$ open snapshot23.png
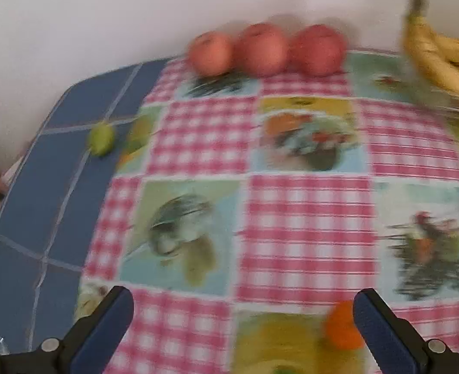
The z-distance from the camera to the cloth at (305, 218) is 9.0 in.
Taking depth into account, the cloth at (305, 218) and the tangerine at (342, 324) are 4.0 in apart.
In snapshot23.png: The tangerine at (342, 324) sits 6.0 in from the camera.
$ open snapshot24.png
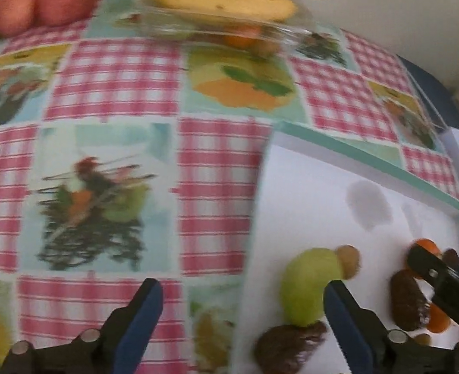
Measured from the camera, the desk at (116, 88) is 8.1 in away.
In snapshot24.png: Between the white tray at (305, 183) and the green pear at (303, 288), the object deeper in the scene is the white tray.
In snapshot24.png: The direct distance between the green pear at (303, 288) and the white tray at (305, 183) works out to 3.6 in.
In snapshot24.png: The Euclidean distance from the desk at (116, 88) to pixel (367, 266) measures 10.4 in.
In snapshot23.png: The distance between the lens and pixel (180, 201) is 10.5 in.
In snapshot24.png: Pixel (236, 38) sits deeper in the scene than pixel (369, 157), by 1.8 in.
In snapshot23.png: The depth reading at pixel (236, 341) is 7.3 in.
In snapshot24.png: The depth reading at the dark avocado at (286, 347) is 5.1 in.
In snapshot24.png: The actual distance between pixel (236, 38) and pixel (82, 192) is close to 8.4 in.
